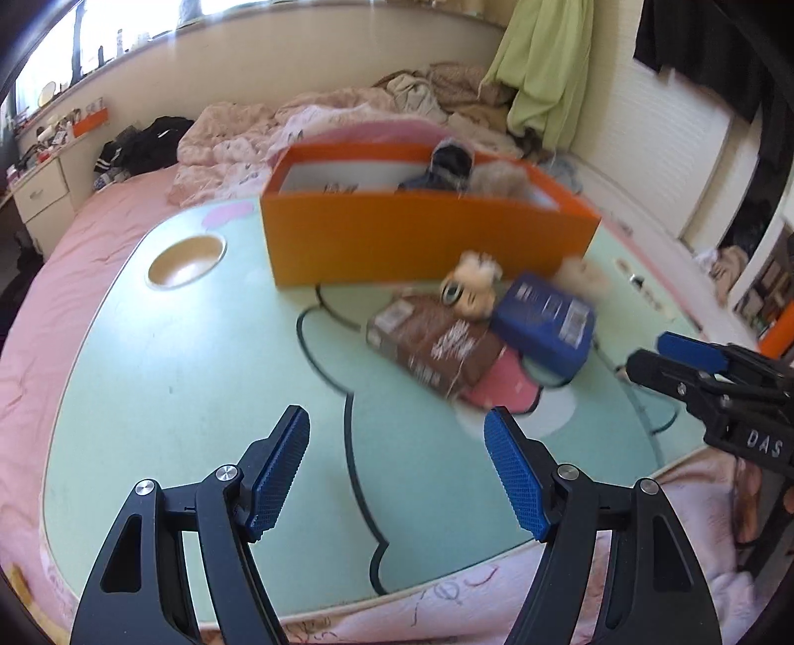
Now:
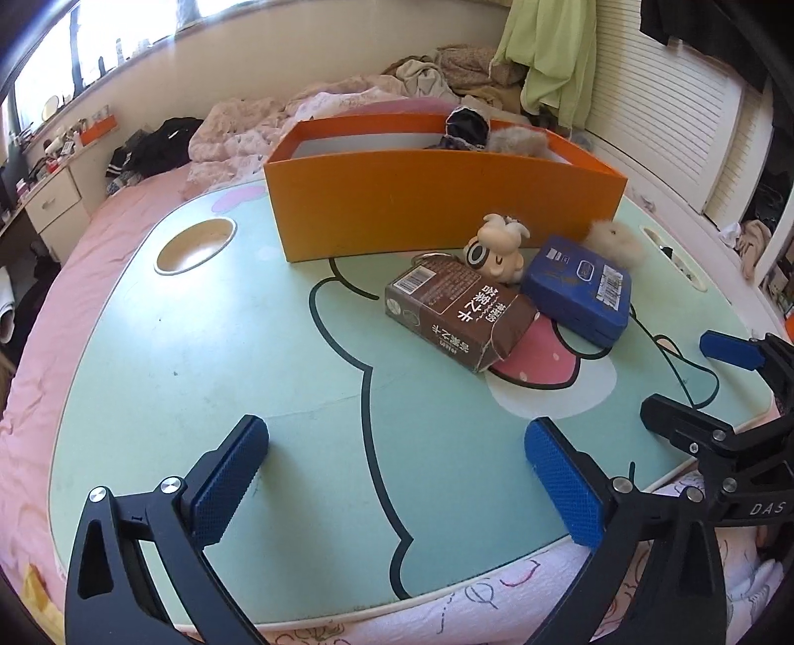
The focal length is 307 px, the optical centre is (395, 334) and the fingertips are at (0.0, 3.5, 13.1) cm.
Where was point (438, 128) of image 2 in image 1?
[424, 159]
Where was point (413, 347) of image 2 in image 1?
[390, 376]
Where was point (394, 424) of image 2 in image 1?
[372, 444]
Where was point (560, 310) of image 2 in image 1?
[526, 344]
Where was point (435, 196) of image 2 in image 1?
[417, 235]
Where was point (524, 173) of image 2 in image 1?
[501, 215]
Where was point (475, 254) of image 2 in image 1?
[449, 294]
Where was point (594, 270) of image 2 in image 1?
[560, 307]
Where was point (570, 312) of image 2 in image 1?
[535, 346]
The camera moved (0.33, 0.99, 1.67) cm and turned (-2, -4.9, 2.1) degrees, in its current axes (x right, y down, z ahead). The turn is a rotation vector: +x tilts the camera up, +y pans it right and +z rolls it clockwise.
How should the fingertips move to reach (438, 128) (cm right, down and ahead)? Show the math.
Match in image 1: (424, 159)
Lens distortion: too large to triangulate
Depth by eye ~ 22.5 cm
Right of the camera ~ 3.9 cm
Down from the camera ~ -18.2 cm
Offset = (right, down, depth) - fingertips = (3.9, -18.2, 22.5) - (0.0, 3.5, 13.1) = (3.9, -21.7, 9.4) cm
Between the fingers? no
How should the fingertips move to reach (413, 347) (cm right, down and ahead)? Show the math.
Match in image 1: (390, 376)
Lens distortion: small
With the camera's turn undone = (390, 376) rotated by (2, 4.9, -2.1) degrees = (418, 365)
Disparity in y = 365 - 347 = 18 px
Pixels from centre = 365 - 334 = 31 px
Depth = (focal length * move down - pixels from centre * move ahead) / disparity = (307 * 0.99 - 31 * 1.67) / 18 = (303.93 - 51.77) / 18 = 252.16 / 18 = 14.0 cm
Right of the camera = (x - centre x) * depth / focal length = (413 - 395) * 14.0 / 307 = 0.8 cm
Down from the camera = (y - centre y) * depth / focal length = (347 - 334) * 14.0 / 307 = 0.6 cm
Offset = (right, down, depth) - fingertips = (0.8, 0.6, 14.0) - (0.0, 3.5, 13.1) = (0.8, -2.9, 0.9) cm
Between the fingers? no
